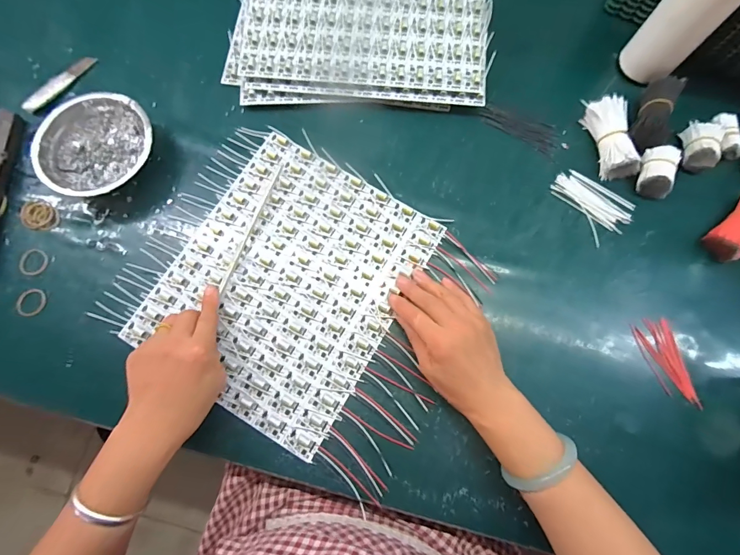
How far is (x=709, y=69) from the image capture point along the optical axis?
0.522 metres

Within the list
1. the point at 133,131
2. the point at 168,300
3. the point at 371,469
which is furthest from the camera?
the point at 133,131

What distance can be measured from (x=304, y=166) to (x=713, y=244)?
0.474 m

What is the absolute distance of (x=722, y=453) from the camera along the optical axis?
42.7 centimetres

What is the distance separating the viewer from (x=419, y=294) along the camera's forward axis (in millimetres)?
405

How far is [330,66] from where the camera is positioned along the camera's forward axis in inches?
18.50

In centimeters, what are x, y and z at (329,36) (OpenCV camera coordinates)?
(-5.1, -29.7, 47.8)

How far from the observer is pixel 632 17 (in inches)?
20.25

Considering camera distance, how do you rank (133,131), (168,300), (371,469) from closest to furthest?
(371,469) → (168,300) → (133,131)

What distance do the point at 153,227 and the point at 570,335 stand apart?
48.4cm

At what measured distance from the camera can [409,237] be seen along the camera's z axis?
44.6 centimetres

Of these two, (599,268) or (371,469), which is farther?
(599,268)

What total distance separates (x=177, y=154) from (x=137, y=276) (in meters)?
0.156

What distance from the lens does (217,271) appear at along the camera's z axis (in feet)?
1.426

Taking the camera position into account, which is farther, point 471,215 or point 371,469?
point 471,215

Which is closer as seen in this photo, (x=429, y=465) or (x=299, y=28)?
(x=429, y=465)

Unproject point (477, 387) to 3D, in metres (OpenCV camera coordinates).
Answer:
(0.098, 0.100, 0.355)

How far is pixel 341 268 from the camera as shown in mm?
435

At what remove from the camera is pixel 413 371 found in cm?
40.2

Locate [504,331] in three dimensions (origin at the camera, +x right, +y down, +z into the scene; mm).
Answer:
(145, 58, 417)

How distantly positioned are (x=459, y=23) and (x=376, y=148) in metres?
0.191

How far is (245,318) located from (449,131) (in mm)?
334

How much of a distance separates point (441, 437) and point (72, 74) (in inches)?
24.96
